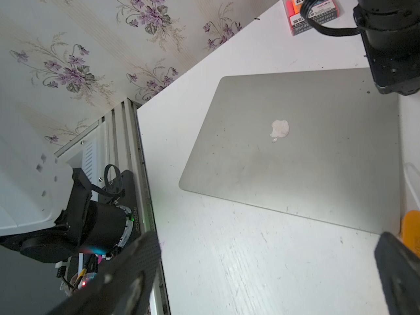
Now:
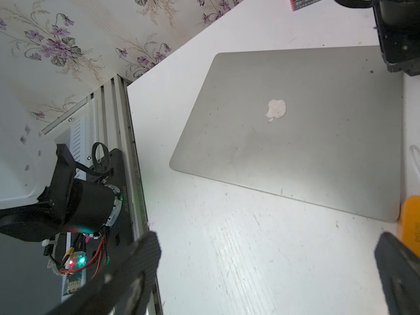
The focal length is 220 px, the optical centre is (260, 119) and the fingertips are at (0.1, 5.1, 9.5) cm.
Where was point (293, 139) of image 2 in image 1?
[297, 157]
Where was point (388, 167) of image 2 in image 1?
[387, 184]
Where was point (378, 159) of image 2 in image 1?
[378, 176]
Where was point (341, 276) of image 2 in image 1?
[347, 291]
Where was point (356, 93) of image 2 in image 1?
[354, 113]
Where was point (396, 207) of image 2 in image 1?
[397, 221]
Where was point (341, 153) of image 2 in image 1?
[343, 171]
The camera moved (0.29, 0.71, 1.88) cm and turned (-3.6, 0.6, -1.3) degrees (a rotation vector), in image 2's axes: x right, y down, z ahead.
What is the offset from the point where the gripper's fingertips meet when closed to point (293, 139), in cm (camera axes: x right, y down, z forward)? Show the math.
Match in image 1: (297, 157)
Lens distortion: small
Without the rotation = (297, 157) rotated by (3.6, -0.6, 1.3) degrees = (294, 144)
Shift in y = 144 - 139 = 5 px, too small to triangulate
Depth ≈ 29.6 cm
Right of the camera ≈ 4.4 cm
Down from the camera ≈ 2.4 cm
Offset = (right, down, depth) - fingertips = (4.4, 2.4, 29.6) - (0.1, 5.1, 9.5) = (4.3, -2.7, 20.1) cm
If I closed now, would that point be between the fingertips? no
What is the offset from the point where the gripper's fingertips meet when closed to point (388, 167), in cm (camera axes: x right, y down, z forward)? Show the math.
Match in image 1: (387, 184)
Lens distortion: small
Without the rotation = (387, 184) rotated by (3.6, -0.6, 1.3) degrees = (381, 172)
Shift in x = 381 - 388 = -7 px, too small to triangulate
Depth ≈ 24.2 cm
Right of the camera ≈ 14.0 cm
Down from the camera ≈ 4.9 cm
Offset = (right, down, depth) - fingertips = (14.0, 4.9, 24.2) - (0.1, 5.1, 9.5) = (13.9, -0.2, 14.7) cm
If I closed now, would that point be between the fingertips? no
